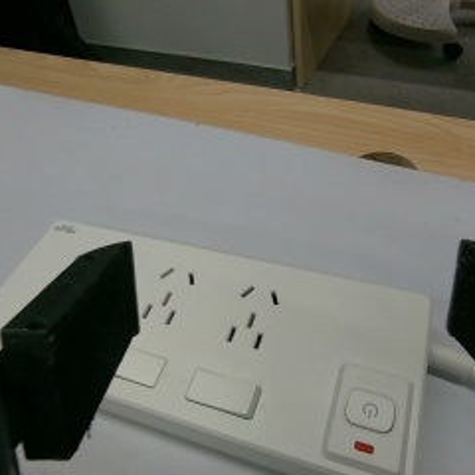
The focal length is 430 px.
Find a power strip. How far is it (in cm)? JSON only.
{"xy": [274, 371], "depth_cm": 18.0}
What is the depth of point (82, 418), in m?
0.072
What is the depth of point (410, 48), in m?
1.641
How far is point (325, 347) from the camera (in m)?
0.185
